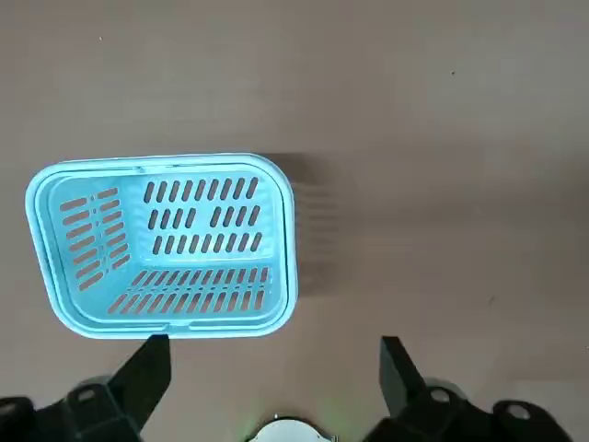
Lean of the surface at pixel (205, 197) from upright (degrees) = 87°
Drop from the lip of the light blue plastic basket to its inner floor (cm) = 17.9 cm
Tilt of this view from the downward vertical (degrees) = 16°
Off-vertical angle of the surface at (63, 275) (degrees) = 12°
